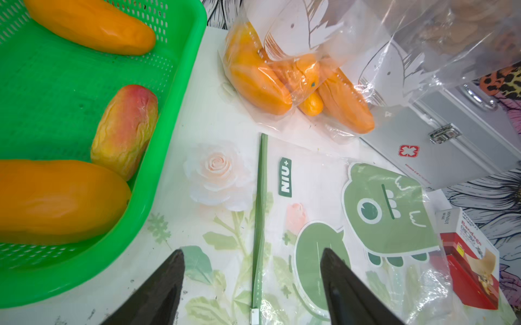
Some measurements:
How far to the side of the end effector does the green basket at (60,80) lie (cm)? -> That's 26.7 cm to the left.
How far forward until the jaws are level with the green basket (cm)? -> 20.6 cm ahead.
I'd like to know the vertical offset, gripper frame, from my fingers' line to the green basket. Measure in cm. -> Shift 6.3 cm up to line up.
